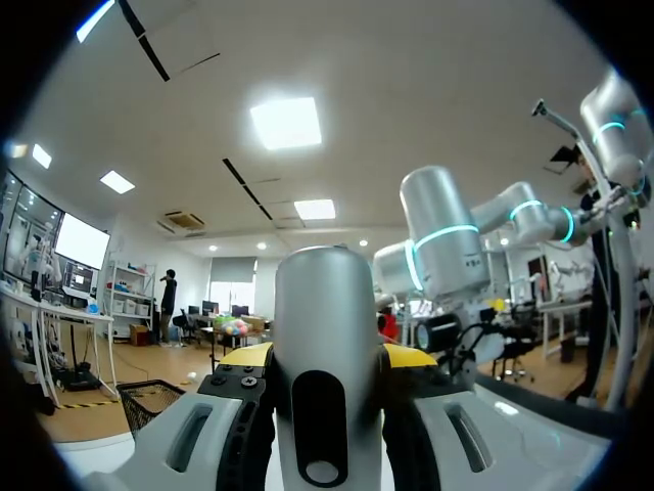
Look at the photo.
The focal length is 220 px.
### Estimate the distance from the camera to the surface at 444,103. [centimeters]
147 cm

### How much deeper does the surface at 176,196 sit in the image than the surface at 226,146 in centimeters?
75 cm

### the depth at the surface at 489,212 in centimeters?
54 cm

